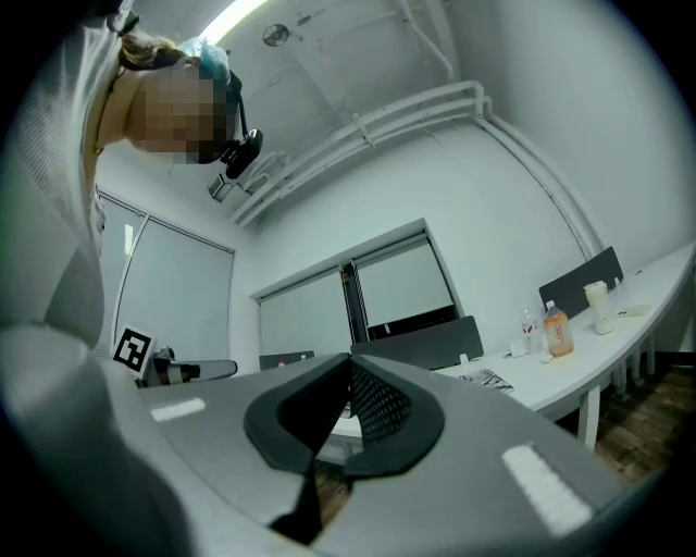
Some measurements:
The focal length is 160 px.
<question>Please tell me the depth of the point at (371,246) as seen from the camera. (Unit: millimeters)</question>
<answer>Roughly 1397 millimeters from the viewpoint.</answer>
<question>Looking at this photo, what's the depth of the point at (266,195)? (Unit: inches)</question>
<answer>I'd estimate 74.7 inches.</answer>
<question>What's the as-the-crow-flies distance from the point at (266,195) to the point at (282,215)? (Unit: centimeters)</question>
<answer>Roughly 34.2 centimeters.</answer>
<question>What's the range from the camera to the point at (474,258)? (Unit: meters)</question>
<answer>I'd estimate 0.907 meters.</answer>
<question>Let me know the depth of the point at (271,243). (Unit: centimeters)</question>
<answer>Its depth is about 201.4 centimeters.</answer>
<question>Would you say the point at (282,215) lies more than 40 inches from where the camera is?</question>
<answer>yes</answer>
